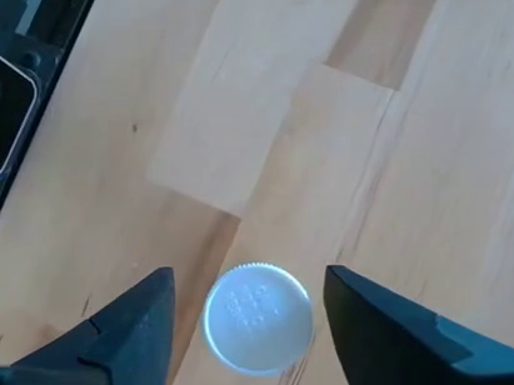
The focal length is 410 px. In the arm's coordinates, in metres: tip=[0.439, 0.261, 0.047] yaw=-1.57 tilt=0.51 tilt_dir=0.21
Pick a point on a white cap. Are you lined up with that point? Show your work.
White cap: at (257, 315)
Spot straight below the gripper: (257, 282)
Gap right in the picture ~ 0.000 m
Gap up in the picture ~ -0.007 m
Picture right, in the arm's axes = (cos(yaw), sin(yaw)) = (cos(-1.57), sin(-1.57)) = (0.001, -1.000)
Picture up, in the arm's axes = (-sin(yaw), cos(yaw)) = (1.000, 0.001)
Move = gap right * picture right + gap up * picture up = 0.000 * (0.001, -1.000) + (-0.007) * (1.000, 0.001) = (-0.007, 0.000) m
New position = tip + move = (0.439, 0.261) + (-0.007, 0.000) = (0.432, 0.261) m
Distance to move = sqrt((-0.007)**2 + 0.000**2) = 0.007 m
Lined up (within 0.02 m)? 0.007 < 0.02, so yes
